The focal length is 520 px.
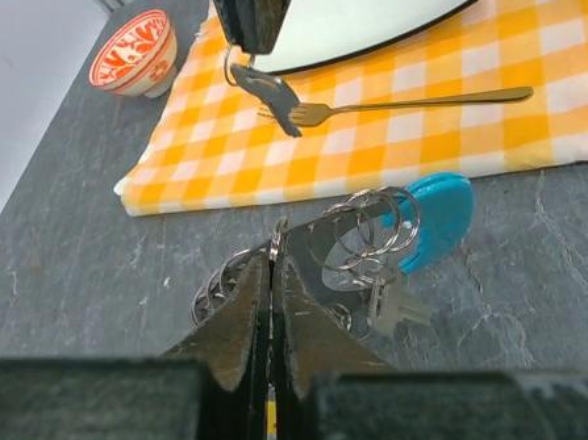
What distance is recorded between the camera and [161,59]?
543mm

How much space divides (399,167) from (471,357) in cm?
13.2

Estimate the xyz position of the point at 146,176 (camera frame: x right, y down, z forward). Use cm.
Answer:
(-14.2, -4.2, 49.2)

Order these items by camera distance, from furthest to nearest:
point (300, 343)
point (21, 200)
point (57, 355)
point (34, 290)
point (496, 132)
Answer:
point (21, 200)
point (34, 290)
point (57, 355)
point (496, 132)
point (300, 343)

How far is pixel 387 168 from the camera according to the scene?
0.349 m

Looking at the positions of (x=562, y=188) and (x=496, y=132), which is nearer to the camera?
(x=562, y=188)

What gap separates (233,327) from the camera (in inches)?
3.75

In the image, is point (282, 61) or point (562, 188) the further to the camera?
point (282, 61)

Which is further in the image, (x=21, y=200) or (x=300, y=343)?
(x=21, y=200)

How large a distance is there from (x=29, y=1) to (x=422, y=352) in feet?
2.512

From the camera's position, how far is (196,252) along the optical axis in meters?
0.418

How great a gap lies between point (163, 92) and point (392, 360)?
0.420 m

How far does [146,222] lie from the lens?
0.475 metres

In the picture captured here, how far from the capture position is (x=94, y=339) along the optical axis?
16.83 inches

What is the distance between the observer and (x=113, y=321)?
42.8cm

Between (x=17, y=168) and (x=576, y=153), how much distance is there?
66.9 cm

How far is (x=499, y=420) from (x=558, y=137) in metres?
0.301

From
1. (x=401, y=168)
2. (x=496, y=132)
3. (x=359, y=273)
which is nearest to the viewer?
(x=359, y=273)

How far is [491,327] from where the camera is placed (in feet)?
0.892

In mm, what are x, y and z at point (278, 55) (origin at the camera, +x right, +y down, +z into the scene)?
(-15, -150, 465)

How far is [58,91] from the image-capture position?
0.756 metres

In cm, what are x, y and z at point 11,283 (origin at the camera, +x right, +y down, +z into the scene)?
(-30.3, 6.8, 54.4)

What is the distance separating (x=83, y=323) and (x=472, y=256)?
33.0 cm
